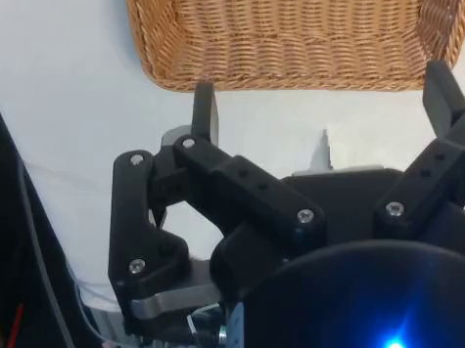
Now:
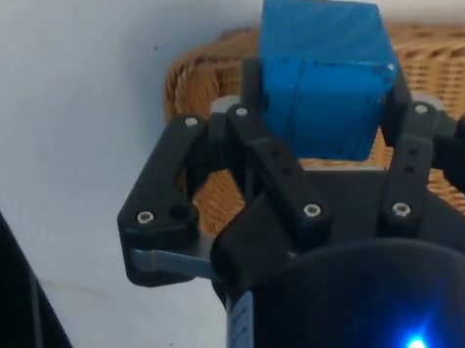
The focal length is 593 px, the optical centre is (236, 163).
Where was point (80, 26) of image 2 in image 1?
out of view
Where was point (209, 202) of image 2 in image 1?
[160, 51]
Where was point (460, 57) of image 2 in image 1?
out of view
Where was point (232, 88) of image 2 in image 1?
out of view
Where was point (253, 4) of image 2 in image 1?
out of view
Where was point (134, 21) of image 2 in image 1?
out of view
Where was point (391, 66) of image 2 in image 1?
out of view
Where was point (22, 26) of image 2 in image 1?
out of view
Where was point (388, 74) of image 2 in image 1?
out of view
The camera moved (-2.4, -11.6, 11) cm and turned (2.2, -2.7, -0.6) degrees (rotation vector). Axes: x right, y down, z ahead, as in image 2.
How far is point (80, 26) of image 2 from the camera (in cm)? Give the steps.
Same point in image 1: out of view, so can't triangulate
Depth ≈ 41.4 cm
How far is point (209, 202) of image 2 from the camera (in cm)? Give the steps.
Same point in image 1: (160, 51)
Lens distortion: small
Without the rotation = (160, 51) rotated by (-2.2, 2.7, 0.6) degrees = (190, 74)
Parallax in y = 74 − 202 = -128 px
Pixels from centre = 74 − 163 = -89 px
Depth = (focal length × move down − pixels from centre × move ahead) / parallax = (593 × (-11.6) − (-89) × 11) / (-128) = (-6878.8 − (-979)) / (-128) = -5899.8 / (-128) = 46.1 cm
